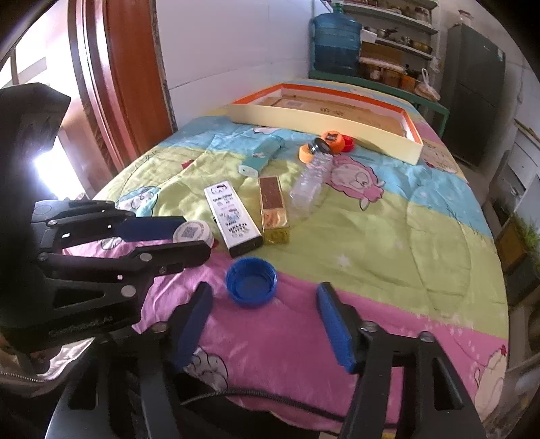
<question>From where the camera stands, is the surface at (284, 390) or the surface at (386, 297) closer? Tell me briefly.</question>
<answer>The surface at (284, 390), by the look of it.</answer>
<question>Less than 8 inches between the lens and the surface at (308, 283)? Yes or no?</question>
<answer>yes</answer>
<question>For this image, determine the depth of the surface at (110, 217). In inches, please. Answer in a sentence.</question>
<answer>Its depth is about 4.6 inches.</answer>
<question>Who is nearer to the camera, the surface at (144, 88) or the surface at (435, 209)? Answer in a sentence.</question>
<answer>The closer one is the surface at (435, 209).</answer>
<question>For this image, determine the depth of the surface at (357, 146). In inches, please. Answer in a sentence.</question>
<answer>The camera is 9.7 inches from the surface at (357, 146).</answer>
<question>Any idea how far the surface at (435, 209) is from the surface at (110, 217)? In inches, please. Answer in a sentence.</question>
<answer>I get 11.7 inches.</answer>
